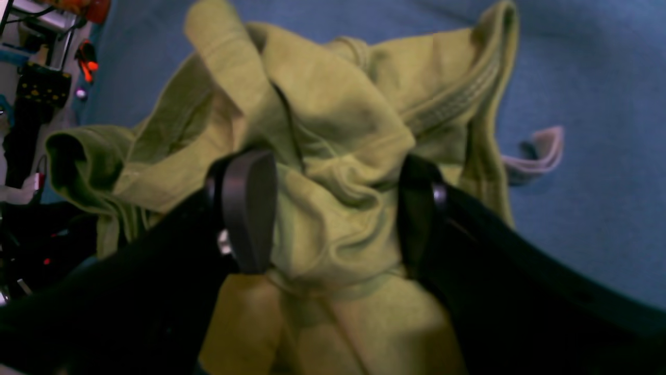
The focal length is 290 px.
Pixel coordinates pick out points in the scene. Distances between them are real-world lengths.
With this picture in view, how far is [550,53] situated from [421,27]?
4.6 cm

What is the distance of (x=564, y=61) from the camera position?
0.273 ft

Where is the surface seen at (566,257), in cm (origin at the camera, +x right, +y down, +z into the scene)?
(6.4, 1.9, 7.8)

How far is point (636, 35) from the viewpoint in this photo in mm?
74

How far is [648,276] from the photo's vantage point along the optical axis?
0.068m

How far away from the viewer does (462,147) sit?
0.089 m

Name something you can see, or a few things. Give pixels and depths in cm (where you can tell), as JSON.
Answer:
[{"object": "t-shirt", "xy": [333, 157]}, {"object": "small pale tag", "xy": [538, 148], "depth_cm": 8.5}]

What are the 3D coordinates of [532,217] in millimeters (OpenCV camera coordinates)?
(59, 9, 84)

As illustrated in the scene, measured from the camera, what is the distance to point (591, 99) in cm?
7.9

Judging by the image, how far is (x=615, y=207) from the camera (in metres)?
0.073

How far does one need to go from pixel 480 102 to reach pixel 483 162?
0.018 m

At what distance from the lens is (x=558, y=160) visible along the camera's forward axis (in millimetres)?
81

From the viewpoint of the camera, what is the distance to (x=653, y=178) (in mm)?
69

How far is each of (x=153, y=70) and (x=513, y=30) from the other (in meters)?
0.324

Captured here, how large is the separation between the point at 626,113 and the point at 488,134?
0.108 feet
